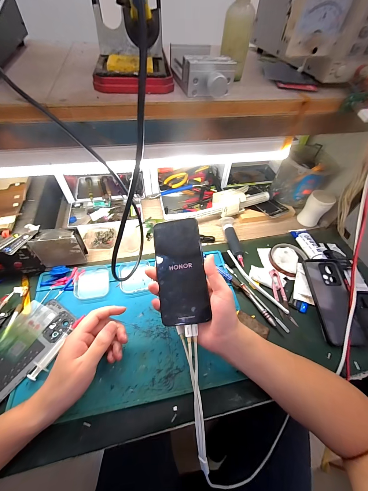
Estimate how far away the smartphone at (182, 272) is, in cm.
31.7
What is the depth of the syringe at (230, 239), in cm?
48.8
